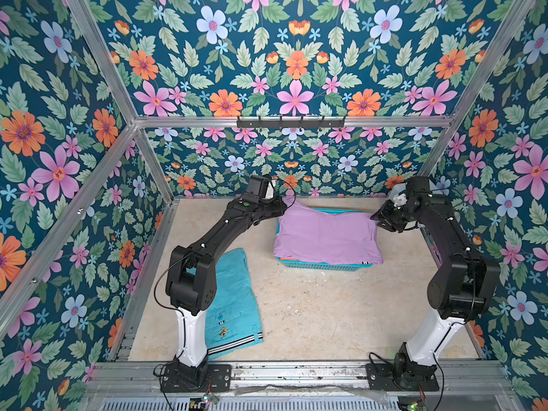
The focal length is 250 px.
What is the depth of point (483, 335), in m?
0.844
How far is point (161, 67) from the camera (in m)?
0.819
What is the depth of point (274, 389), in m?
0.734
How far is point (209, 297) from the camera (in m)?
0.544
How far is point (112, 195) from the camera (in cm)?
87.6
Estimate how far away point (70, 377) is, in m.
0.692
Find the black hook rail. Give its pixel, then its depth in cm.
(259, 124), 94.7 cm
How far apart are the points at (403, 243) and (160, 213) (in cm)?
111.5
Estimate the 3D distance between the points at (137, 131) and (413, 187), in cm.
98.4
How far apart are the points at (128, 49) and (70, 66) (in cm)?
17.6
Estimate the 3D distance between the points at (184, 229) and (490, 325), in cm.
117.6
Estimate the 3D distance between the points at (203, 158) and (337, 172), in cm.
60.4
